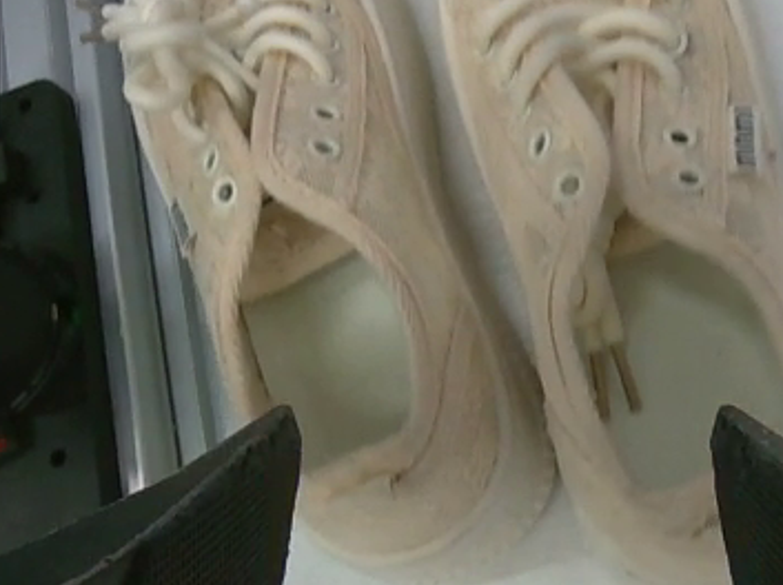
Suppose a straight sweep across the picture passes the metal rail at <120, 335> and then the beige sneakers at <639, 222>. Does it end on the right or left side? -> Right
If the beige sneakers at <639, 222> and the metal rail at <120, 335> are sorted by x with reverse=False, which ends up last, the beige sneakers at <639, 222> or the metal rail at <120, 335>? -> The beige sneakers
